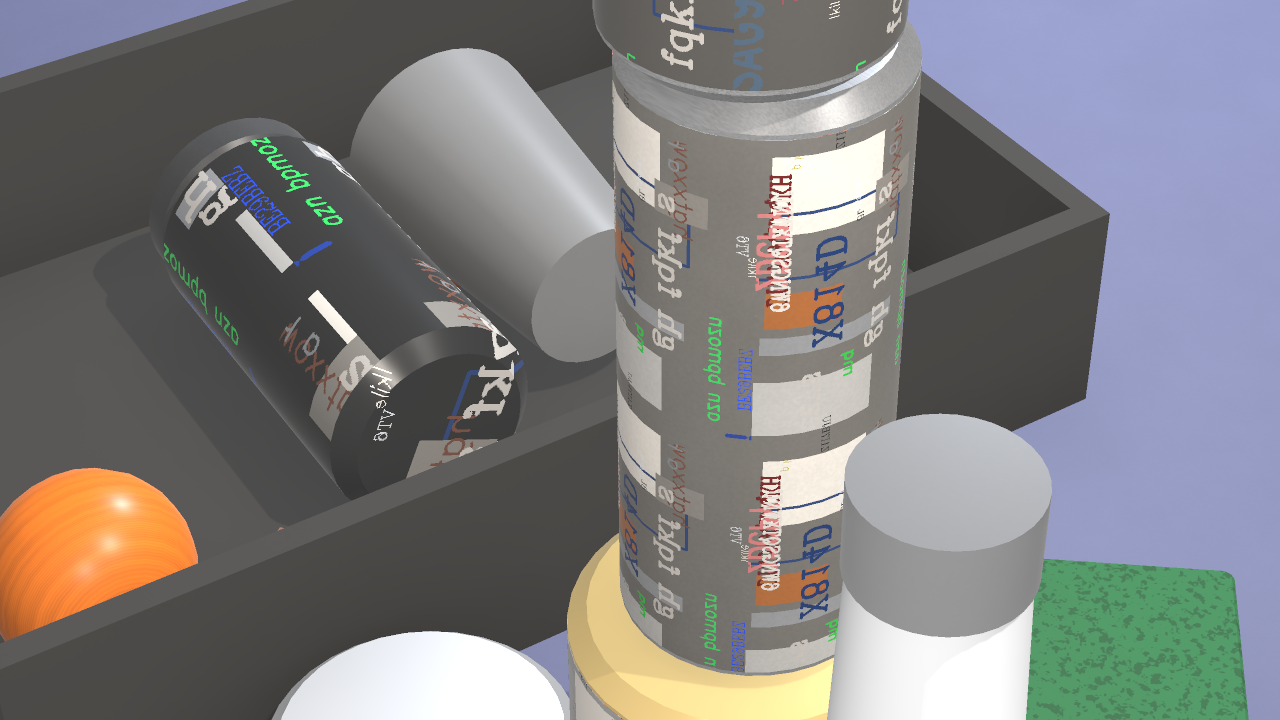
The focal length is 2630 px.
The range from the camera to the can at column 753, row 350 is 45.8 centimetres.
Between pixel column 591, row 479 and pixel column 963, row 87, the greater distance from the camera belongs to pixel column 963, row 87.
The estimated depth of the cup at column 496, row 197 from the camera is 84.3 centimetres.
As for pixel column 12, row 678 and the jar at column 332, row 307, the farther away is the jar at column 332, row 307.
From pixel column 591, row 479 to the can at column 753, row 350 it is 29.7 centimetres.
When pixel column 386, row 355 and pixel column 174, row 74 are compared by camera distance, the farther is pixel column 174, row 74.
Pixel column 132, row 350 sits 88.2 centimetres from the camera.
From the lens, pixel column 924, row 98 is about 86.9 centimetres away.
